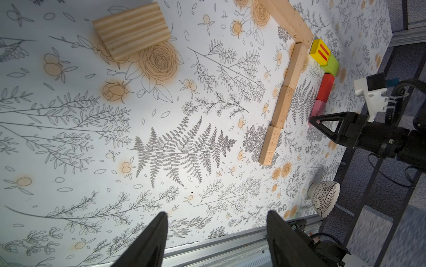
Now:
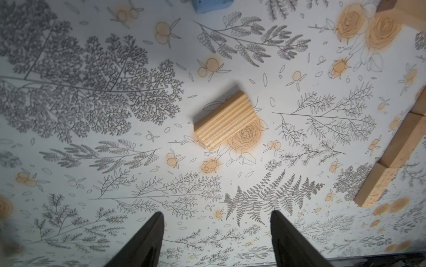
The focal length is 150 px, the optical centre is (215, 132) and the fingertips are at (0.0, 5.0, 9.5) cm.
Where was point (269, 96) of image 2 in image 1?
[183, 28]
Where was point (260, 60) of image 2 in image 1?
out of view
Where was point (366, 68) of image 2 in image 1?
[254, 37]
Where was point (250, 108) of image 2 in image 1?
[162, 22]
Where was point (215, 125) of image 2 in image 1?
[121, 25]
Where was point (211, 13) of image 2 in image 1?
out of view
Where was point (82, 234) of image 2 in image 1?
out of view
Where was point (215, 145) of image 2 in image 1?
[120, 53]
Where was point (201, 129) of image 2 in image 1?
[102, 23]
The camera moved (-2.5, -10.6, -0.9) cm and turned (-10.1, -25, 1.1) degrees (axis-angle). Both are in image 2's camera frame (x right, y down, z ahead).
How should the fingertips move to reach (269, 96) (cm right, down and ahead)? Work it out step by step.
Same point in image 1: (183, 28)
Lens distortion: small
Corrected for the turn = (183, 28) rotated by (10.1, 25, -1.1) degrees = (247, -17)
Shift in y = -17 - 96 = -113 px
Pixels from centre = -17 - 132 = -149 px
Depth = (focal length × move down - pixels from centre × move ahead) / shift = (150 × (-10.6) - (-149) × (-0.9)) / (-113) = (-1590 - 134.1) / (-113) = -1724.1 / (-113) = 15.3 cm
Right of the camera ≈ 5.5 cm
Down from the camera ≈ -3.4 cm
From the fingertips = (right, down, depth) - fingertips = (5.5, -3.4, 15.3) - (0.0, 5.0, 9.5) = (5.5, -8.4, 5.8) cm
Is that point where the fingertips would close? no
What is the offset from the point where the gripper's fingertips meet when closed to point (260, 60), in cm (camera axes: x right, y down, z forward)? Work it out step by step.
Same point in image 1: out of view, so can't triangulate
Estimated depth ≈ 14.4 cm
Right of the camera ≈ 4.3 cm
Down from the camera ≈ -6.5 cm
From the fingertips = (right, down, depth) - fingertips = (4.3, -6.5, 14.4) - (0.0, 5.0, 9.5) = (4.3, -11.5, 4.9) cm
Is that point where the fingertips would close? no
